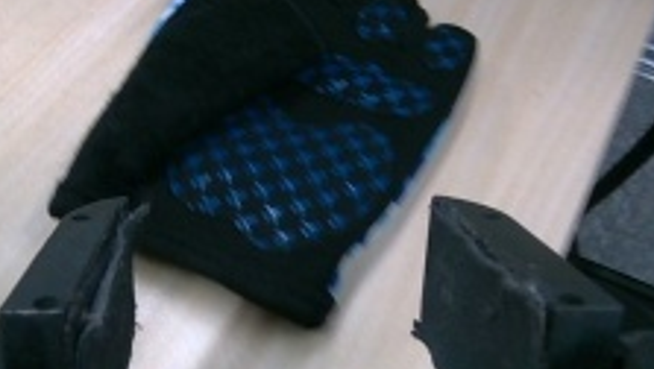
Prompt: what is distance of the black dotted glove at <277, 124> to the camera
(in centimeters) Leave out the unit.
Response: 16

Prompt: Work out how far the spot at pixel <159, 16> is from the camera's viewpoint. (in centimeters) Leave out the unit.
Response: 19

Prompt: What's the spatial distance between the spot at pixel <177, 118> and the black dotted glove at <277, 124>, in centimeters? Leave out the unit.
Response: 3

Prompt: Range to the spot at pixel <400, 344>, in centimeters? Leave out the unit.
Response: 15

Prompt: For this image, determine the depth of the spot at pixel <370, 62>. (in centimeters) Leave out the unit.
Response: 18

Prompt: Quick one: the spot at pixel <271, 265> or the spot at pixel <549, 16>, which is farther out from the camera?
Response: spot at pixel <549, 16>

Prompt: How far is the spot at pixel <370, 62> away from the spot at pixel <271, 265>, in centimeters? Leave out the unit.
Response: 7

